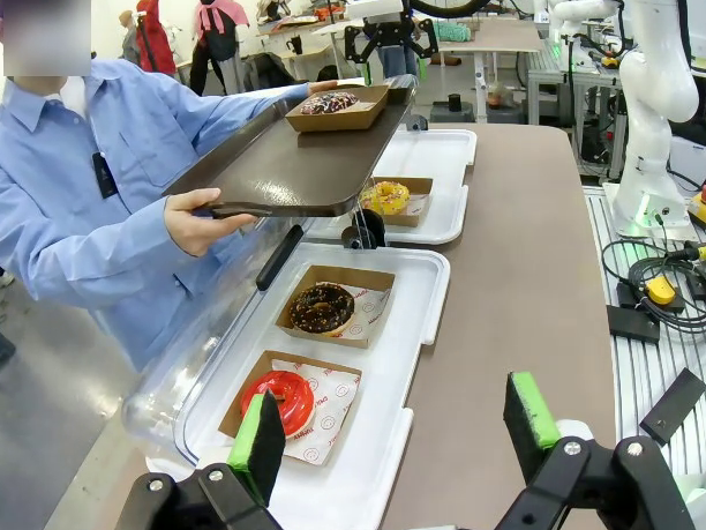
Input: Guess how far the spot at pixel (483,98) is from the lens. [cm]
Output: 211.9 centimeters.
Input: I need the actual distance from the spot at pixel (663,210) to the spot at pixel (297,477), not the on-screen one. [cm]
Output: 95.6 centimeters.
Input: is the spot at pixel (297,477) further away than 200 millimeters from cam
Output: Yes.
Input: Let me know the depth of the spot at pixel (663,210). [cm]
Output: 79.5 centimeters.
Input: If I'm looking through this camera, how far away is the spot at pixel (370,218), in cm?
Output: 67.2 centimeters.
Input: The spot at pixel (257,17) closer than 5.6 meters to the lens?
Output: Yes.
